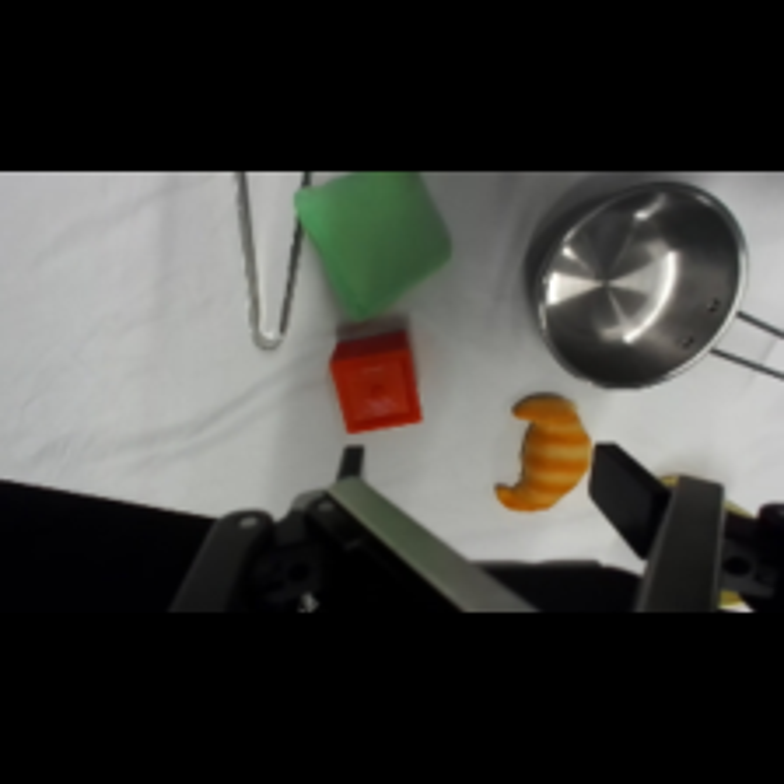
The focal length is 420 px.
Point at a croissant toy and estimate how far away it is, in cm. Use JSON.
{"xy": [547, 453], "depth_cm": 34.7}
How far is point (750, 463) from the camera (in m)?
0.38
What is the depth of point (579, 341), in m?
0.33
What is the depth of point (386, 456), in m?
0.37
